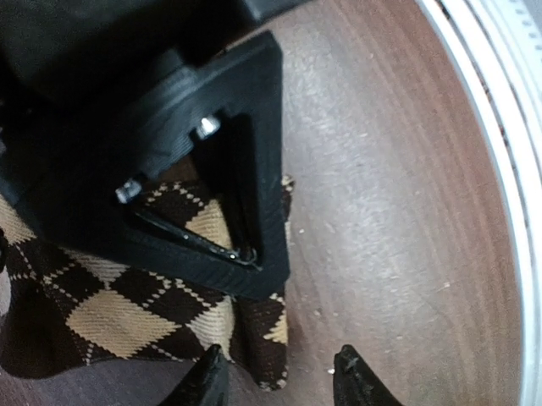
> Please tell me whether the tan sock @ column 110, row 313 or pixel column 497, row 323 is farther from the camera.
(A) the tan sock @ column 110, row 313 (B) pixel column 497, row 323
B
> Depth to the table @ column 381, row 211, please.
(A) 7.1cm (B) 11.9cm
B
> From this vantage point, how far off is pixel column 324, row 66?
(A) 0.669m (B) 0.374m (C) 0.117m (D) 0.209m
C
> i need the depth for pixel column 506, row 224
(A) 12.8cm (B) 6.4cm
A
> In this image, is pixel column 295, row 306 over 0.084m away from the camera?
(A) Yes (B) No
A
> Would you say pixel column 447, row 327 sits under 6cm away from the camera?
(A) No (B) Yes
A
